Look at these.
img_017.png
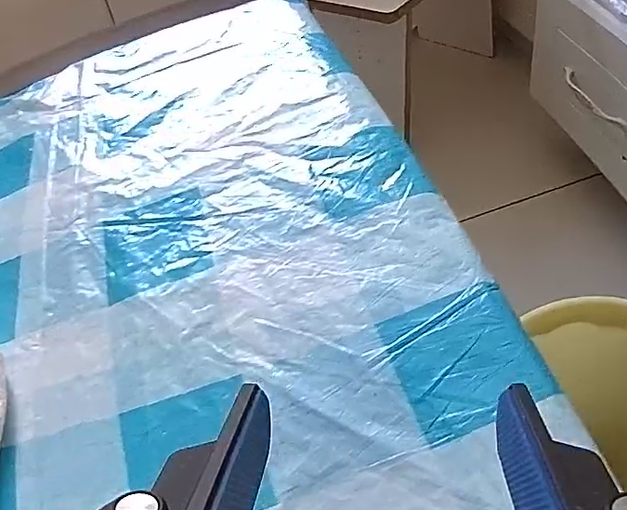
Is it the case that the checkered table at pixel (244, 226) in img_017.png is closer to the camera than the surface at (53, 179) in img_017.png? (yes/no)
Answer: Yes.
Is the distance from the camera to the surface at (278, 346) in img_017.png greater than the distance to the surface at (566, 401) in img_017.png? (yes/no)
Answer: Yes.
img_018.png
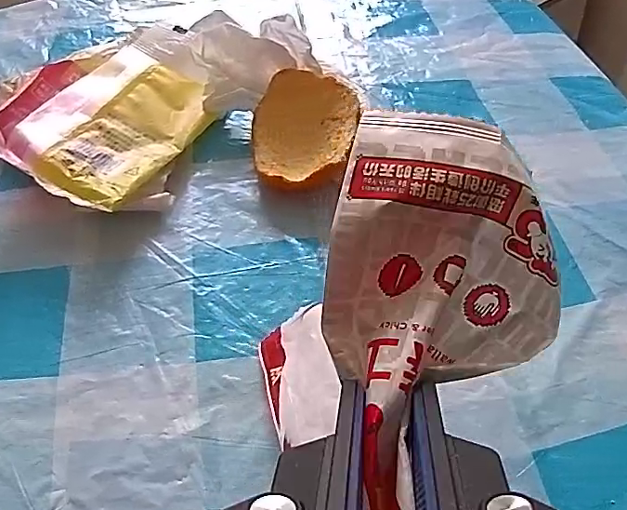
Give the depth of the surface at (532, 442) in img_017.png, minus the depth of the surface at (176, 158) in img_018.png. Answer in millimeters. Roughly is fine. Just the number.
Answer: -177
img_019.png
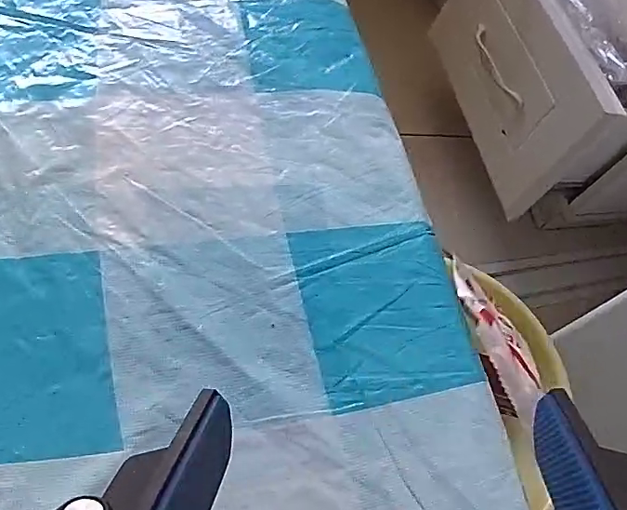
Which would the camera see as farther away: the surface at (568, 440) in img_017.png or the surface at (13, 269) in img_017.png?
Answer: surface at (13, 269) in img_017.png
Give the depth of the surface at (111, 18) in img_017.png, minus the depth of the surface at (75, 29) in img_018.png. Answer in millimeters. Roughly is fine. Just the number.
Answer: 839
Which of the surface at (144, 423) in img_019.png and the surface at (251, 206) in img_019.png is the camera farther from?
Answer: surface at (251, 206) in img_019.png
